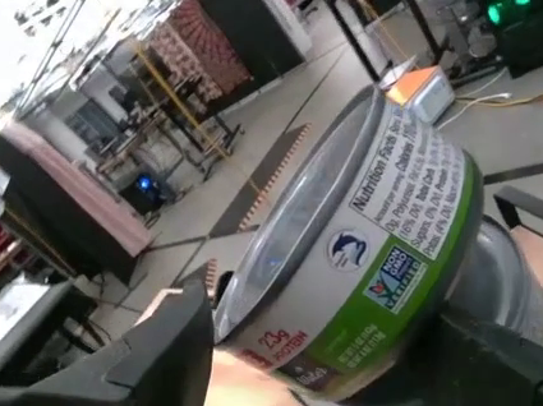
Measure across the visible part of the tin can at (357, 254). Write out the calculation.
Real size ≈ 6.8 cm
Edges: (275, 374), (440, 136)
Size in pixels = √((440 − 275)² + (374 − 136)²) = 290 px
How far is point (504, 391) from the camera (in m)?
0.067
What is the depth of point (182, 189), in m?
5.254
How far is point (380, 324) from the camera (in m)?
0.086
